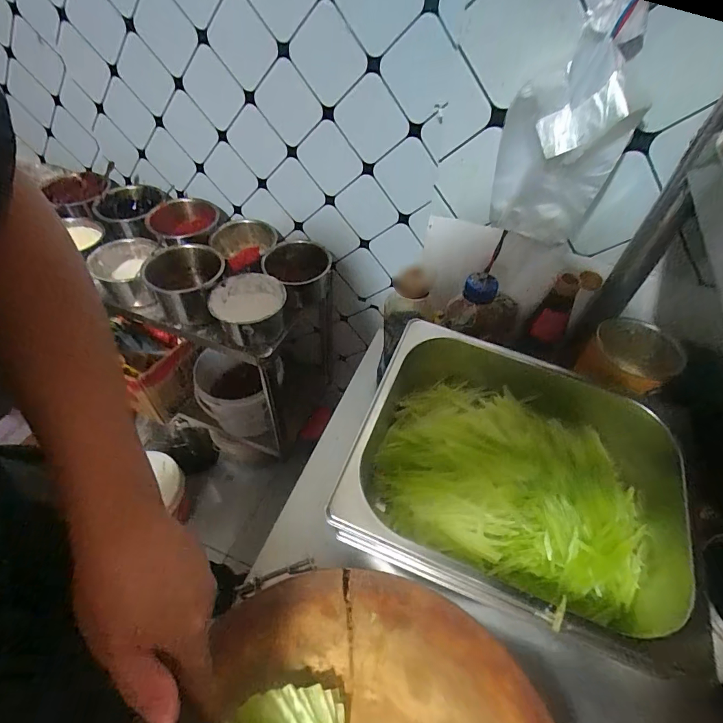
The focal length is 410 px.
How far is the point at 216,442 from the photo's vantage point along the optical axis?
1.300 meters

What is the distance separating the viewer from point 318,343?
42.81 inches

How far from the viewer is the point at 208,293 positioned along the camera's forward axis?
72.6 cm

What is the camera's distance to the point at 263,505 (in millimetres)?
1371

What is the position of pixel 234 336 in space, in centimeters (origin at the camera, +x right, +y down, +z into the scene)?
(-22.5, -4.5, 72.4)

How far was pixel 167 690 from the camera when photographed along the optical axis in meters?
0.253

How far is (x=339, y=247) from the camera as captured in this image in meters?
0.849

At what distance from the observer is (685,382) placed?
1.509 ft

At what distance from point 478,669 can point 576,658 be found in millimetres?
164

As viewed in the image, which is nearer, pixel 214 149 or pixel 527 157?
pixel 527 157

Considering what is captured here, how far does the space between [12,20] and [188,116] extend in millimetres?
392

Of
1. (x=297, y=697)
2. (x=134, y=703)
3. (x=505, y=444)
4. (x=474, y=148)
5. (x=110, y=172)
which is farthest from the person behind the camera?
(x=110, y=172)

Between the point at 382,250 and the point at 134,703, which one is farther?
the point at 382,250

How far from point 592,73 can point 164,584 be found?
565 millimetres

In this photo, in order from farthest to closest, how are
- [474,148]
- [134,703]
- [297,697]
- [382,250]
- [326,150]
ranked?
1. [382,250]
2. [326,150]
3. [474,148]
4. [297,697]
5. [134,703]

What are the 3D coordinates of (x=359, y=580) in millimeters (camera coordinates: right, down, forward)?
(-2, 220, 409)

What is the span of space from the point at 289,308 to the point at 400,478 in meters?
0.461

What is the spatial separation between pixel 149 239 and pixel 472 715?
0.890 metres

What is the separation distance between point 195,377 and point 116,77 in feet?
2.084

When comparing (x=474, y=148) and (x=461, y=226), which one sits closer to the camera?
(x=474, y=148)

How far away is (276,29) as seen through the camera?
2.062 feet

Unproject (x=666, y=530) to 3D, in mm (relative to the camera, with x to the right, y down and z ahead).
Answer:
(318, 176, 424)

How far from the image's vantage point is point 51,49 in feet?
2.643
